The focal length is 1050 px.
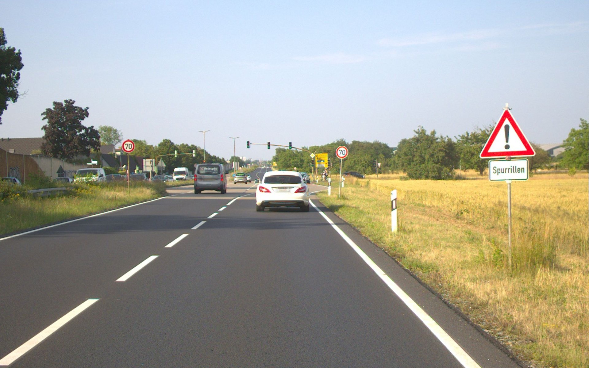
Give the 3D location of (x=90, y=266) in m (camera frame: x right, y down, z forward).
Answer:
(-3.06, 1.31, 15.94)

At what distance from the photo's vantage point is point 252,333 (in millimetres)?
9734

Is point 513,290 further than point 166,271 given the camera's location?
No

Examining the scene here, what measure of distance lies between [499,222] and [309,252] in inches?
543

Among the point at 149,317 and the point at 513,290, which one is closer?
the point at 149,317

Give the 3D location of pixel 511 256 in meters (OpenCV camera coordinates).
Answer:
(3.78, 1.31, 18.13)

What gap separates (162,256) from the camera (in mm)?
17830

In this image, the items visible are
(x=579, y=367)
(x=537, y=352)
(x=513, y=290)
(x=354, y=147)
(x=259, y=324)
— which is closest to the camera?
(x=579, y=367)

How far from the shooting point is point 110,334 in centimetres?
964

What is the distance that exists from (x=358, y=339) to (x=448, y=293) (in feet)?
13.7

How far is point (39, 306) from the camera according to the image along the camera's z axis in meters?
11.5

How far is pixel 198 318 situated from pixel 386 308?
221 centimetres

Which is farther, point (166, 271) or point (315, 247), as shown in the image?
point (315, 247)

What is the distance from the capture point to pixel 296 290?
1322 cm

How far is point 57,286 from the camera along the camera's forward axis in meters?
13.4

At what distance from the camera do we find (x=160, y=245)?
2027 cm

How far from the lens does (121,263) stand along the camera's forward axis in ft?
53.9

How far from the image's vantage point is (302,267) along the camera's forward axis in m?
15.9

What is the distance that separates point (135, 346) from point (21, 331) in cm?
147

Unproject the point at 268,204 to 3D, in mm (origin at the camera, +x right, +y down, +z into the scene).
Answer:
(-827, 809, 35824)

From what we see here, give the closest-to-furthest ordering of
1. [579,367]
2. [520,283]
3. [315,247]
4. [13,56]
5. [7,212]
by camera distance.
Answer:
[579,367], [520,283], [315,247], [7,212], [13,56]

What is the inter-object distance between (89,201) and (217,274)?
24.1 metres

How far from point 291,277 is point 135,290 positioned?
2.52 m
